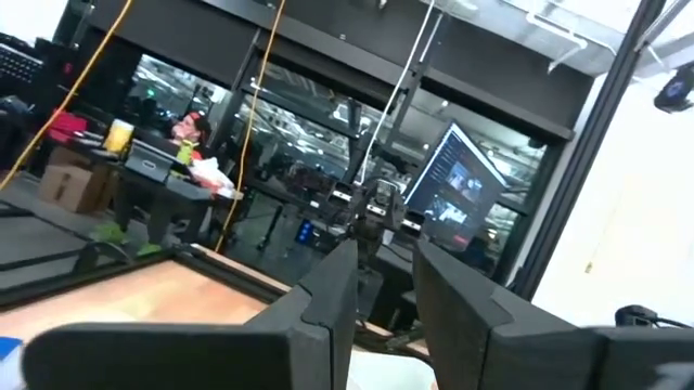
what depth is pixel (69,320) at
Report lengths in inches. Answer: Approximately 16.8 inches.
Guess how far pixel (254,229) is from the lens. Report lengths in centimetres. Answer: Close to 338.3 centimetres.
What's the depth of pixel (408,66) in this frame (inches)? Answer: Its depth is about 119.2 inches.
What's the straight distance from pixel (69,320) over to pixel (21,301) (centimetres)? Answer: About 5.8 centimetres, straight-line.
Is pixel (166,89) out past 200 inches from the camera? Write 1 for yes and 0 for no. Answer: 0
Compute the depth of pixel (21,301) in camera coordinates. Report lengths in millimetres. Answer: Estimated at 417 millimetres.
